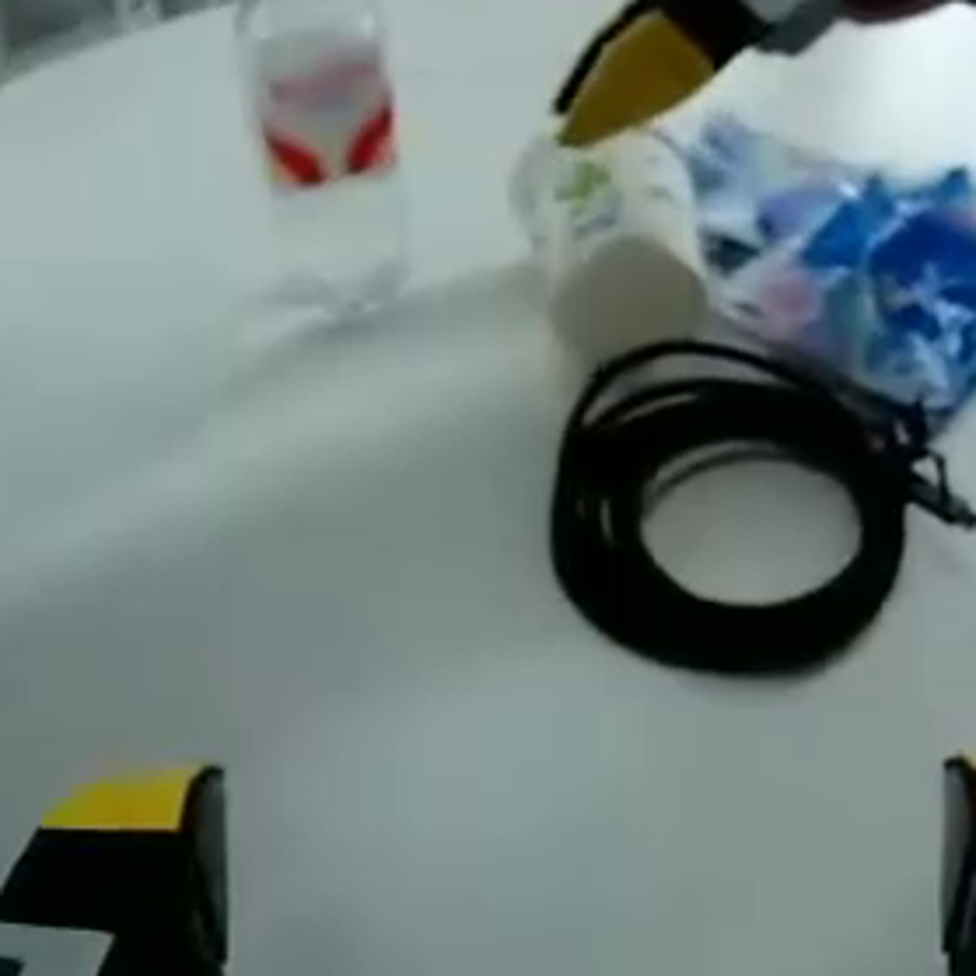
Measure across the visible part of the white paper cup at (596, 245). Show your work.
Real span ≈ 5.5 cm
Endpoints: (540, 263), (694, 216)
Apparent span = √((694 - 540)² + (263 - 216)²) = 161 px
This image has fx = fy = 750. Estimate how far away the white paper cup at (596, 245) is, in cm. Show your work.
Distance from the camera = focal length × real span / apparent span = 750 × 5.5 / 161 = 25.6 cm
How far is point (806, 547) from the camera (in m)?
0.211
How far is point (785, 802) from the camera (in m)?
0.160
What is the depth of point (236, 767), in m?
0.163
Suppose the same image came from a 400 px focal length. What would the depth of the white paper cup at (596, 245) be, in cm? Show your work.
Distance from the camera = focal length × real span / apparent span = 400 × 5.5 / 161 = 13.7 cm
